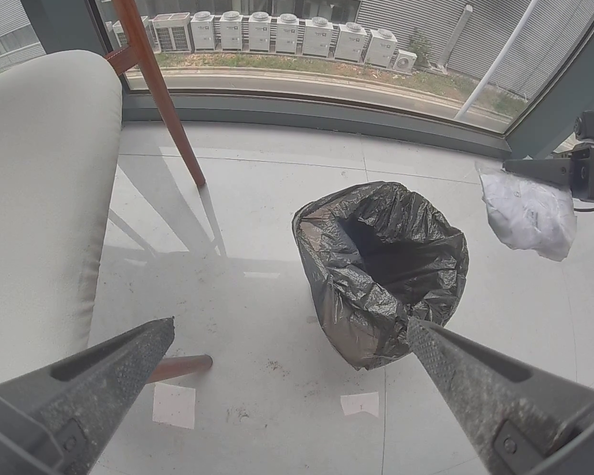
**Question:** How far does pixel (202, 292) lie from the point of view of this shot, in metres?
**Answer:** 0.519

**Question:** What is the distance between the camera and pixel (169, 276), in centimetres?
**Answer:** 51.8

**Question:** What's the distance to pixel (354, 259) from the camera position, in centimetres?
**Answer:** 33.4

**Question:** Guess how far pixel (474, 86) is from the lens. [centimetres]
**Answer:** 60.8

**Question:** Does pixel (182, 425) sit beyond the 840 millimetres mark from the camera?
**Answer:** no

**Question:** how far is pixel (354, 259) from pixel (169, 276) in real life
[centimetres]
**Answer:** 40.9

